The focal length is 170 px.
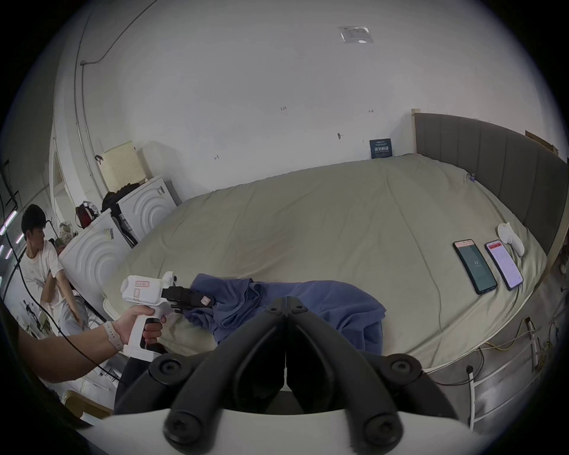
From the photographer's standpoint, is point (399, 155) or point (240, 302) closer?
point (240, 302)

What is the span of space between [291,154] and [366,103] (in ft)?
2.230

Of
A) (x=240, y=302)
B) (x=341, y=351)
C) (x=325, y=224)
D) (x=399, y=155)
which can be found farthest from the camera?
(x=399, y=155)

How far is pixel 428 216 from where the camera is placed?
39.2cm

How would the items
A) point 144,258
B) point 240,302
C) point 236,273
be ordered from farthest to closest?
point 144,258 → point 236,273 → point 240,302

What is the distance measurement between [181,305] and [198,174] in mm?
1401

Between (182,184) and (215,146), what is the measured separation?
0.573 metres

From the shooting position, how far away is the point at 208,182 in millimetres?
1409

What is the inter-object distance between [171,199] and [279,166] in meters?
1.097

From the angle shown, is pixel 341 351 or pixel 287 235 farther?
pixel 287 235

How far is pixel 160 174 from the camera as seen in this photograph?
4.648ft

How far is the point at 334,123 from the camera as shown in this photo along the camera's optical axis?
1002 millimetres

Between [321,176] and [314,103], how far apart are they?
57.2cm

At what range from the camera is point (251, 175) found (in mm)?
1318

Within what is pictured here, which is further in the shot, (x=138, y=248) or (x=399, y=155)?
(x=399, y=155)

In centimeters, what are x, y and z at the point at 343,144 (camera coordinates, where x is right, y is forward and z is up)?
(42.9, 107.5, 60.2)

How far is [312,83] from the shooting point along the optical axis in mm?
853

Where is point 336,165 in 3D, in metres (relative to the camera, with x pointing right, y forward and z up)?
(0.346, 1.039, 0.416)

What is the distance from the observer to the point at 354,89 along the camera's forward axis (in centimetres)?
82.5

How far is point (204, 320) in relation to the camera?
30.2 centimetres

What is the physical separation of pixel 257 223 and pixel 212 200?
62.4 centimetres

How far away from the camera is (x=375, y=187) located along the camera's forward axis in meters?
0.618

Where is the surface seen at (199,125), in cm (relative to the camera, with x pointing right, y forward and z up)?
(-69.9, 110.8, 84.6)
